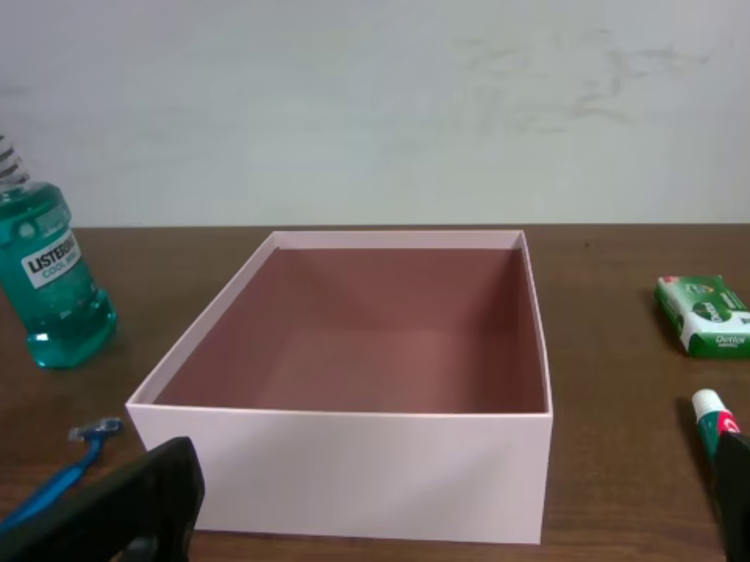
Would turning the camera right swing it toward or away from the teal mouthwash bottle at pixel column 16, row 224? away from
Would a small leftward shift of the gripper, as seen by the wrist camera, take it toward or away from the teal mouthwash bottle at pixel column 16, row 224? toward
